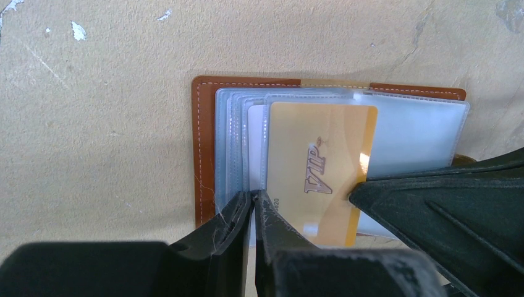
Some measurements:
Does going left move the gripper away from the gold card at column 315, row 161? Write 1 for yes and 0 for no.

1

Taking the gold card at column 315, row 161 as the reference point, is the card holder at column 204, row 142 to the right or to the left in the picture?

left

